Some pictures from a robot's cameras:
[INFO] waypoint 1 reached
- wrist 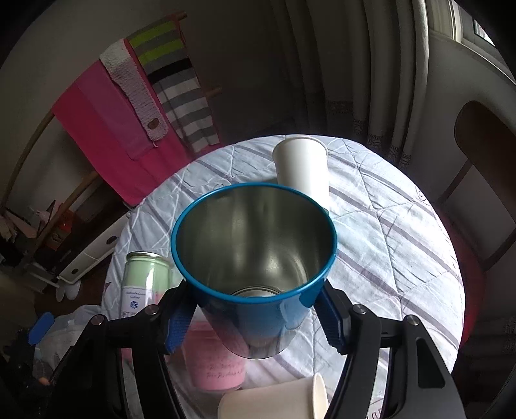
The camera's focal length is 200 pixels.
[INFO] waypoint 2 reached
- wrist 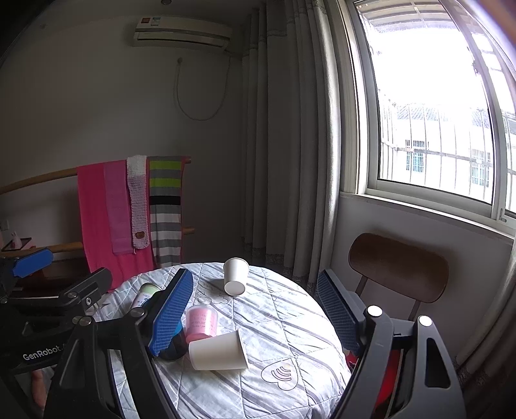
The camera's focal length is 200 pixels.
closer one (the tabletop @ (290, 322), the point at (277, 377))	point at (277, 377)
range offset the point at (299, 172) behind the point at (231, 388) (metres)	0.772
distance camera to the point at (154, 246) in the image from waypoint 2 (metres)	1.164
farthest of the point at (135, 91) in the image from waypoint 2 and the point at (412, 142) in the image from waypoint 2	point at (135, 91) in the image from waypoint 2
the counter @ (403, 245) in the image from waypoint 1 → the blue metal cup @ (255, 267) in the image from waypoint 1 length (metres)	0.185
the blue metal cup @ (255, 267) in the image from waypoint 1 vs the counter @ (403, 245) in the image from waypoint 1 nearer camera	blue metal cup
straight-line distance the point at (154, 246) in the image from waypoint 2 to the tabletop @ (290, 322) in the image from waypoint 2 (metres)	1.058
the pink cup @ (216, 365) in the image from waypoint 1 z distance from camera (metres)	0.142
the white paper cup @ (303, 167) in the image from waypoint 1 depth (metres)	0.213
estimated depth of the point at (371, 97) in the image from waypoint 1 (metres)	0.526
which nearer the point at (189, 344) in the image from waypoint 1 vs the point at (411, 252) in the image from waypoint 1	point at (189, 344) in the image from waypoint 1
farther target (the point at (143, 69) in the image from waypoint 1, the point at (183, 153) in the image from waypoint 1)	point at (183, 153) in the image from waypoint 1
